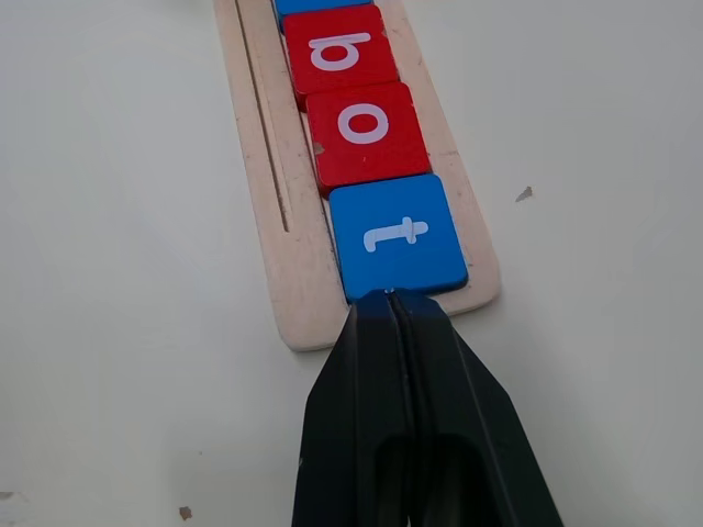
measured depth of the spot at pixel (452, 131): 13.3 cm.
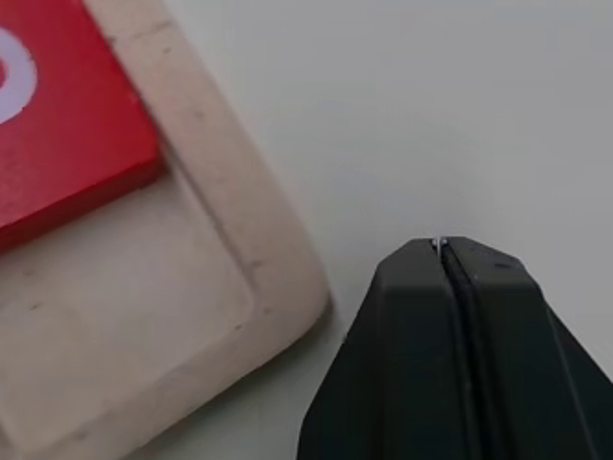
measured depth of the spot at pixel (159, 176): 10.6 cm.
